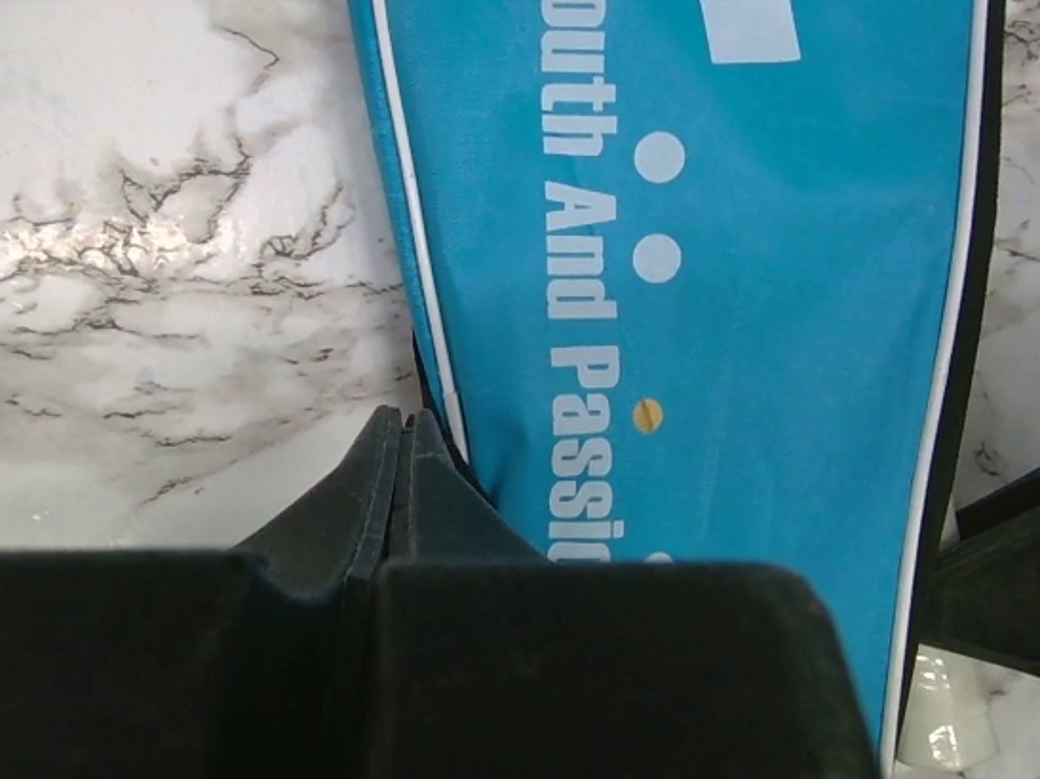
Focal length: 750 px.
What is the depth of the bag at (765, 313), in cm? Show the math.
Actual size ≈ 14.0 cm
Opposite edges: (413, 313), (980, 313)
Size in pixels = 980 − 413 = 567 px
Depth = focal length × actual size ÷ size in pixels = 750 × 14.0 ÷ 567 = 18.5 cm
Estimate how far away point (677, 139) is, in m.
0.18
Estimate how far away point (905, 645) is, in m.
0.18
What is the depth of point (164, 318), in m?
0.18
